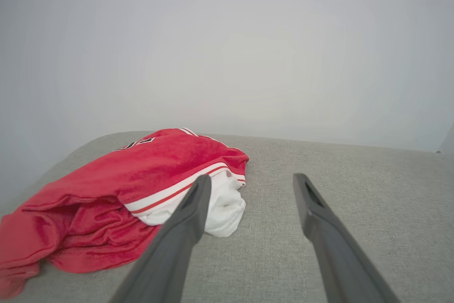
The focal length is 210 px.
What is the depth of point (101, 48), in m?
0.499
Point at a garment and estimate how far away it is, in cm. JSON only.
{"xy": [74, 226], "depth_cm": 18.9}
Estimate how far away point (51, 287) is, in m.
0.181
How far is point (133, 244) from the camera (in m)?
0.206
